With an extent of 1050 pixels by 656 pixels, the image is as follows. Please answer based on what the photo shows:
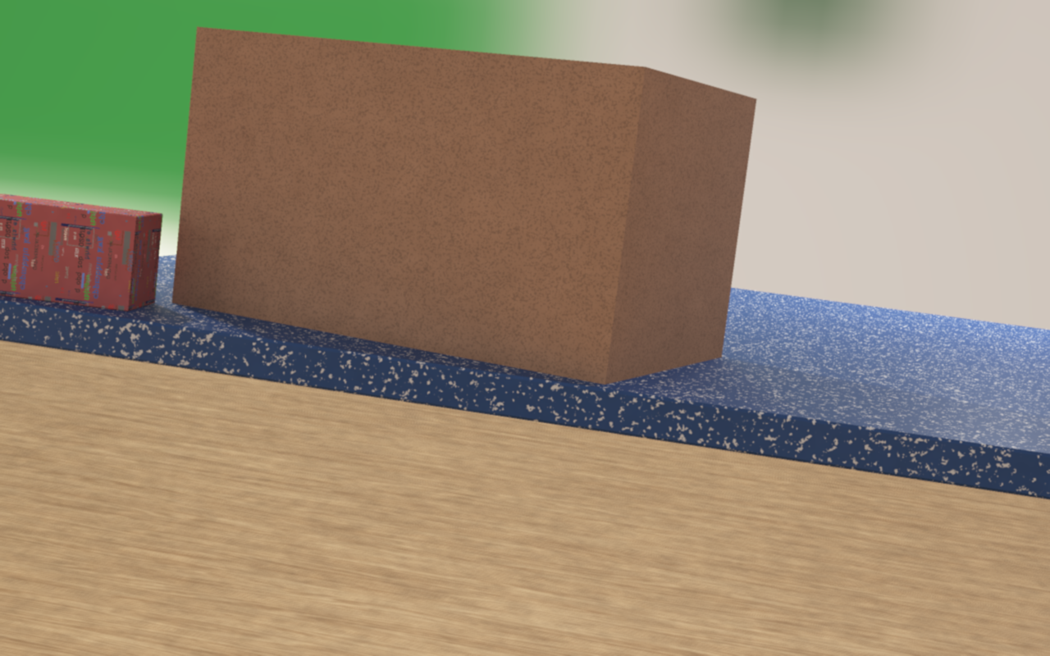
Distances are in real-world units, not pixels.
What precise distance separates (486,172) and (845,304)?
1058 mm

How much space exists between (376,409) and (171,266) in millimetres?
3747

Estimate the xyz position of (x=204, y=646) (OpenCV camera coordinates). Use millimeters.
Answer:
(-581, 578, 2688)

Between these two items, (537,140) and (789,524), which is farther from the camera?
(789,524)

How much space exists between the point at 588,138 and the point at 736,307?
76.9 cm

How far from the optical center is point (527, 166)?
41.27 inches

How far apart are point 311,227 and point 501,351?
185 millimetres

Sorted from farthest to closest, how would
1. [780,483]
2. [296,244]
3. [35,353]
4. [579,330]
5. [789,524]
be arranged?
[35,353], [780,483], [789,524], [296,244], [579,330]

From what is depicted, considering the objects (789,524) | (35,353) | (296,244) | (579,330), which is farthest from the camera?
(35,353)

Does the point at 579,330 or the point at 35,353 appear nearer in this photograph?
the point at 579,330

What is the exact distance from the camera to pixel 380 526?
3659 mm

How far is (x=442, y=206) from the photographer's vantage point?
42.49 inches

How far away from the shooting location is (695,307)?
1181mm

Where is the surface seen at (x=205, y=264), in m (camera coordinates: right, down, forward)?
(-0.253, -0.050, 1.174)

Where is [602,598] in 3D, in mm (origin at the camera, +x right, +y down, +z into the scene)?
(172, 598, 3278)

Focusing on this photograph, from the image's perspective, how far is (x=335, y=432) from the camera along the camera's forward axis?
15.493ft

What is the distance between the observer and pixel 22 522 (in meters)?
3.324

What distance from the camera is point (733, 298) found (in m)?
1.898

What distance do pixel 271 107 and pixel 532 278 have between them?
0.841ft

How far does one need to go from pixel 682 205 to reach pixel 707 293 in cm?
11.2

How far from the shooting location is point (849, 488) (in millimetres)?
4812

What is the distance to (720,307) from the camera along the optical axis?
4.072 feet
